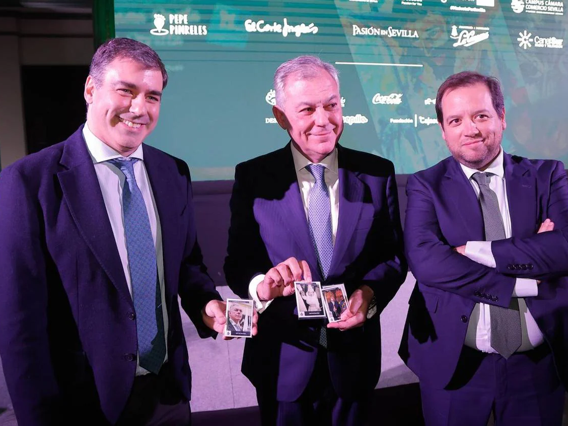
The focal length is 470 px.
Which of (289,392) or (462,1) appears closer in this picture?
(289,392)

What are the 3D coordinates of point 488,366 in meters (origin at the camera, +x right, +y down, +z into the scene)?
(0.75, 0.56, 1.70)

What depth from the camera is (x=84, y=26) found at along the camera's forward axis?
375 inches

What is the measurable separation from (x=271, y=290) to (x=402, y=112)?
472 centimetres

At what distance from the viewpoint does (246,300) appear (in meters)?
1.56

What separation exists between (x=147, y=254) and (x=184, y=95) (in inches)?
155

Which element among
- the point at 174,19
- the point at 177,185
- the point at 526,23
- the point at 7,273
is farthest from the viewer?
the point at 526,23

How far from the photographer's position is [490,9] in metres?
5.91

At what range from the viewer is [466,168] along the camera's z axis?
1.81 meters

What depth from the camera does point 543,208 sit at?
1.77 meters

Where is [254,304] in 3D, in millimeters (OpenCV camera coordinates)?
(-101, 312, 1600)

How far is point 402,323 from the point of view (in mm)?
4301

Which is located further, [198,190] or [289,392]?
[198,190]

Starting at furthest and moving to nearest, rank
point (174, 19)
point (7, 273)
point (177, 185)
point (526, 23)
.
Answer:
point (526, 23)
point (174, 19)
point (177, 185)
point (7, 273)

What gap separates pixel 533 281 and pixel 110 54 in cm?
159

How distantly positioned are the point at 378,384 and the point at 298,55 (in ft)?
12.3

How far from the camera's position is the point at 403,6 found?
18.5 ft

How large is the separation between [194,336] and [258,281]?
2637mm

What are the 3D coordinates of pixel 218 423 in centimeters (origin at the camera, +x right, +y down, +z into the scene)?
(-38, 122, 272)

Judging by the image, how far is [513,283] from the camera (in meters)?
1.65

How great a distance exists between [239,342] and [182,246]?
255 centimetres

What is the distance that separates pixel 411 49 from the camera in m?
5.72

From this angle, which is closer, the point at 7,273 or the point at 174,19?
the point at 7,273
